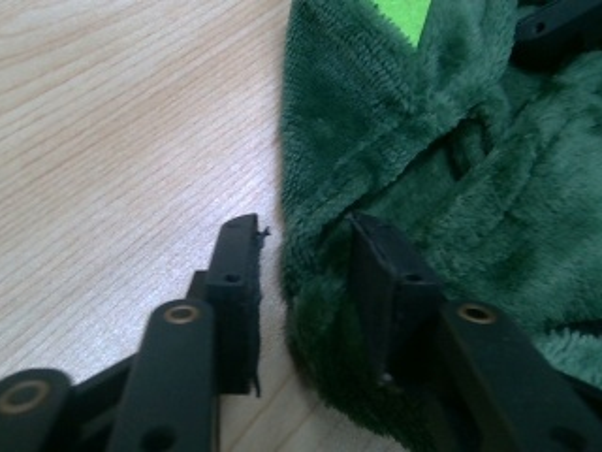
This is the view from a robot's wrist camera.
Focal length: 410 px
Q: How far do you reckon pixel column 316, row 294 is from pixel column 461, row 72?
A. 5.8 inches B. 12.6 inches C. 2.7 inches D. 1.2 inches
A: C. 2.7 inches
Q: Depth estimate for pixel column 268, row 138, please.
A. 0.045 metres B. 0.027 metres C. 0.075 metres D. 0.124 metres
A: D. 0.124 metres
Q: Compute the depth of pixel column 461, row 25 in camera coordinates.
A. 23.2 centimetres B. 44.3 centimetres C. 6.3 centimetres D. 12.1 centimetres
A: D. 12.1 centimetres
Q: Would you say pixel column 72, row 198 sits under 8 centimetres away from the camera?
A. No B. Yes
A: A. No
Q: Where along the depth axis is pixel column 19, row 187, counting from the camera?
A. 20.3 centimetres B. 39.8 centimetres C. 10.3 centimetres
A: C. 10.3 centimetres
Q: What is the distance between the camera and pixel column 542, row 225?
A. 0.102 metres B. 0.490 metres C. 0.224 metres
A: A. 0.102 metres
